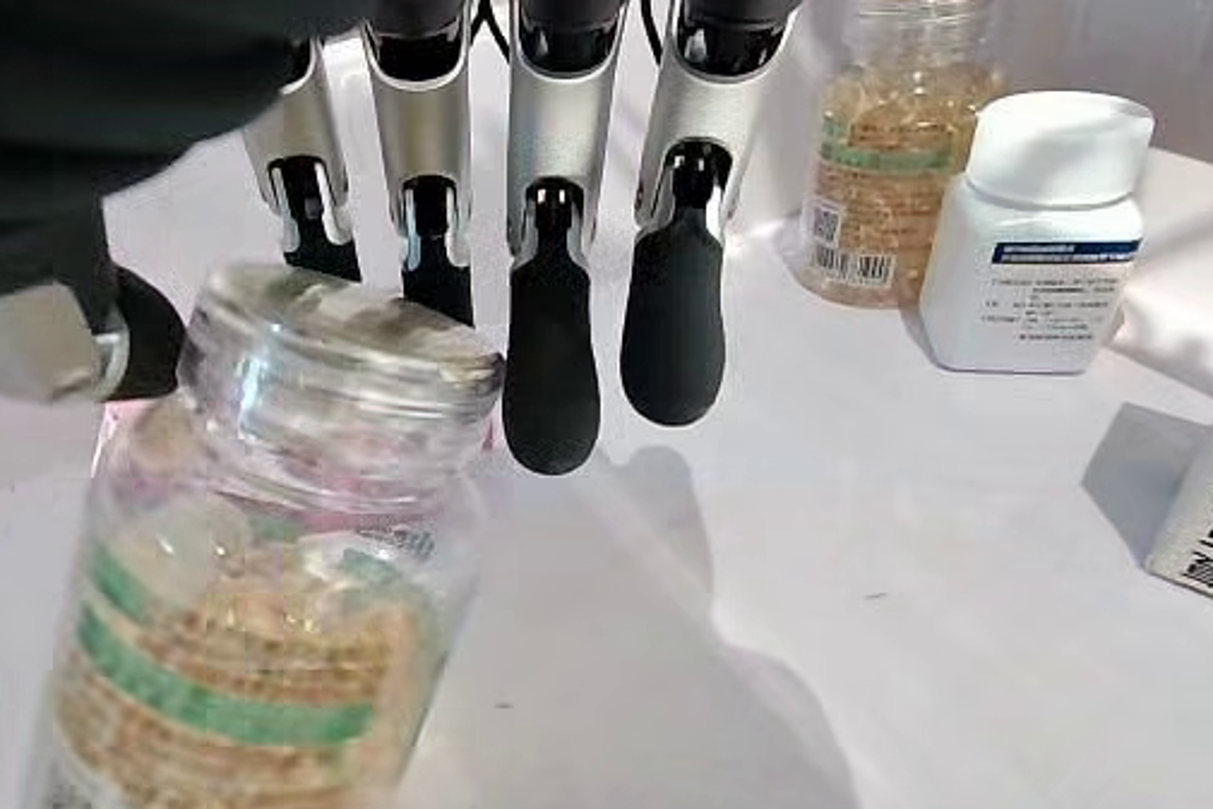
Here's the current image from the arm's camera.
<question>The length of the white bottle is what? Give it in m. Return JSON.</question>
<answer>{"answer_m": 0.074}</answer>
